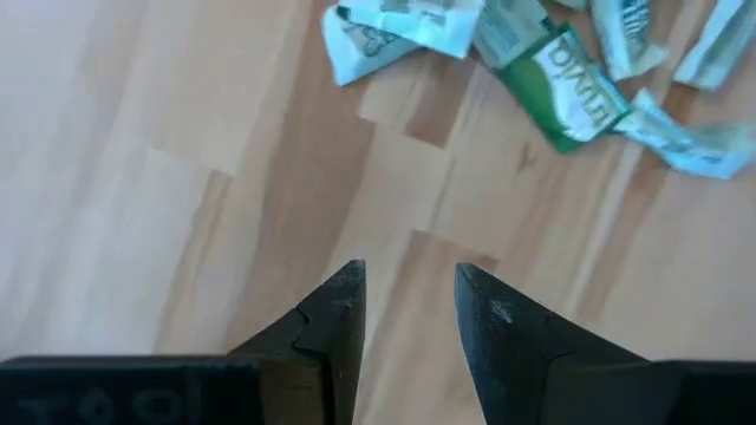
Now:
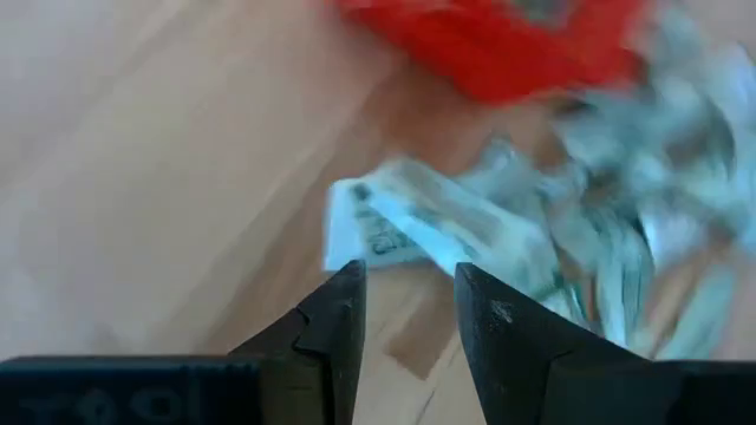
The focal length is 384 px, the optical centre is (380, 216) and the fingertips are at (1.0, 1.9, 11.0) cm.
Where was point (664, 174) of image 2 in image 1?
out of view
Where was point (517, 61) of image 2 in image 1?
out of view
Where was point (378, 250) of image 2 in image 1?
[370, 53]
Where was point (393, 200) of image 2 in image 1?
[370, 4]
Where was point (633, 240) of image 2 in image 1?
out of view
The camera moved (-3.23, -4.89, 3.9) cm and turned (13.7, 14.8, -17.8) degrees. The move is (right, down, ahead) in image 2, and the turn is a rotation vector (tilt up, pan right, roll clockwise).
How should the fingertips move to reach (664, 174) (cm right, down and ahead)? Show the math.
Same point in image 1: out of view, so can't triangulate
Depth by eye ≈ 18.7 cm
Right of the camera ≈ 14.0 cm
Down from the camera ≈ -2.1 cm
From the fingertips = (right, down, depth) - fingertips = (14.0, -2.1, 18.7) - (1.0, 1.9, 11.0) = (13.0, -4.0, 7.7) cm
Would the fingertips close on that exact spot? no
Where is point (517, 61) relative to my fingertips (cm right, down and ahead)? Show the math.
Same point in image 1: out of view, so can't triangulate
Depth by eye ≈ 14.7 cm
Right of the camera = (x - centre x) · depth / focal length = (517 - 380) · 14.7 / 384 = 5.2 cm
Down from the camera = (y - centre y) · depth / focal length = (61 - 216) · 14.7 / 384 = -5.9 cm
From the fingertips = (right, down, depth) - fingertips = (5.2, -5.9, 14.7) - (1.0, 1.9, 11.0) = (4.2, -7.8, 3.7) cm
Would the fingertips close on that exact spot? no
